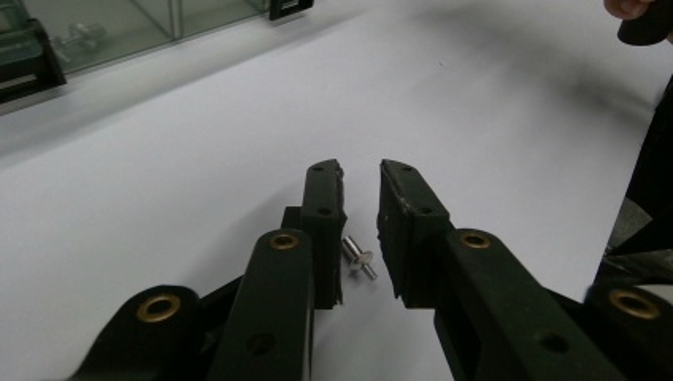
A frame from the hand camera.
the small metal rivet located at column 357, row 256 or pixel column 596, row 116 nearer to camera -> the small metal rivet located at column 357, row 256
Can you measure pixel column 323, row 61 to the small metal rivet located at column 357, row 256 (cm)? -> 10.1 cm
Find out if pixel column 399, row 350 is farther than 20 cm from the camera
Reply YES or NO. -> NO
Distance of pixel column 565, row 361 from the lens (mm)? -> 44 mm
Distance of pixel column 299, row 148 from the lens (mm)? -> 137 mm
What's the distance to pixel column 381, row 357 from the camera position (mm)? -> 106 mm
